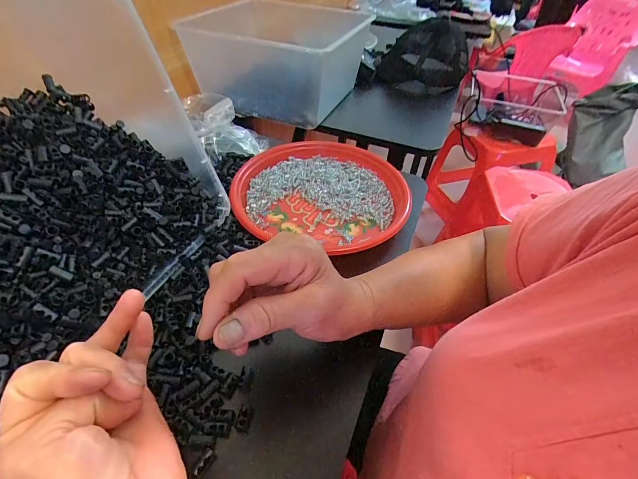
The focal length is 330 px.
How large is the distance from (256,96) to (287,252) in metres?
0.569

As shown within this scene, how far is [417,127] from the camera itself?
1.010 m

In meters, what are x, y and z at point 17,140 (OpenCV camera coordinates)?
(-0.281, -0.092, 0.308)

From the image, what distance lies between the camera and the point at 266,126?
0.643 metres

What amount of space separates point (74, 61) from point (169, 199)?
169 millimetres

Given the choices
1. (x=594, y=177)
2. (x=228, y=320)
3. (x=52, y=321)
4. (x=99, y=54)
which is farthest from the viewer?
(x=594, y=177)

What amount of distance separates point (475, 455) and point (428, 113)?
3.061 feet

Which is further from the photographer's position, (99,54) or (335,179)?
(335,179)

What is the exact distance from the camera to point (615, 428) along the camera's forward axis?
5.87 inches

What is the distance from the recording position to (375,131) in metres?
0.940

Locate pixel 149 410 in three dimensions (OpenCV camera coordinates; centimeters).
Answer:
(-10.4, 10.5, 20.2)

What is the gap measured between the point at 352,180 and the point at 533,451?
0.389 m

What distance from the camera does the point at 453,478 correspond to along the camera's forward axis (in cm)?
19.8

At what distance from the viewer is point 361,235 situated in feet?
1.394

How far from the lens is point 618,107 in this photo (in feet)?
5.174

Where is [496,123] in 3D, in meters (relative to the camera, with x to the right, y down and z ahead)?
(0.657, -0.428, 1.221)

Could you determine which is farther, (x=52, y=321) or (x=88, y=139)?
(x=88, y=139)

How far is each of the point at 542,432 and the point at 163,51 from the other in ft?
2.410

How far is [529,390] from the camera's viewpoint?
0.190 meters

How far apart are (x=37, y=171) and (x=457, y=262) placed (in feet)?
1.356

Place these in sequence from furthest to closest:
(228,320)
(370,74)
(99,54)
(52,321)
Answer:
(370,74), (99,54), (52,321), (228,320)

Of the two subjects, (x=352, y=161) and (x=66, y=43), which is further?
(x=352, y=161)

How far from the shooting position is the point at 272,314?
20.5 cm
